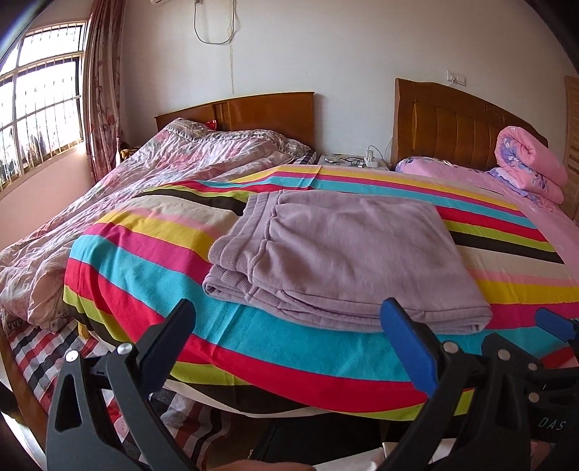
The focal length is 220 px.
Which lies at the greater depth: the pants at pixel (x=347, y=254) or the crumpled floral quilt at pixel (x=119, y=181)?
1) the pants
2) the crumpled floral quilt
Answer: 2
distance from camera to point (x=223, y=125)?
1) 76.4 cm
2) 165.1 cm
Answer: 2
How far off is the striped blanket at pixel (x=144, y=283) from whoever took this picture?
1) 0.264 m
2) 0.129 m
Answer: 1
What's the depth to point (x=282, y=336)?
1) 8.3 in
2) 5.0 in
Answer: 1
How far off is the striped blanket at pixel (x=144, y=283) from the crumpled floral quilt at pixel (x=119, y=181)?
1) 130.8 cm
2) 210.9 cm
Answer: 1
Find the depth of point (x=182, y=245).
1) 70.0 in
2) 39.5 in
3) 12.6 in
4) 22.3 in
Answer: 3
